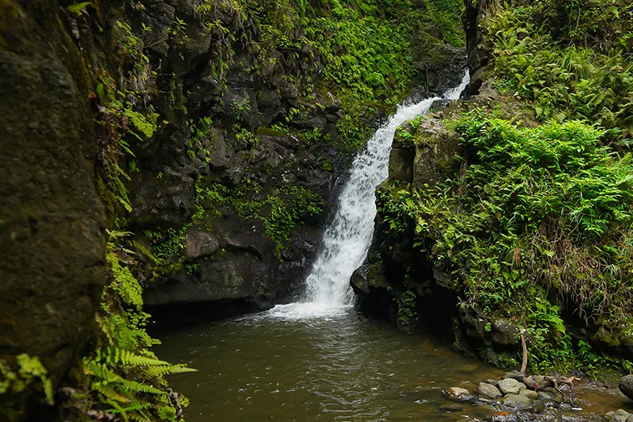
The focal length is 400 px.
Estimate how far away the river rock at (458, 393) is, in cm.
536.7
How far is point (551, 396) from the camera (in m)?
5.281
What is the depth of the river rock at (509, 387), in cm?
541.0
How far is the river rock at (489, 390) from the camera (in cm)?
537.1
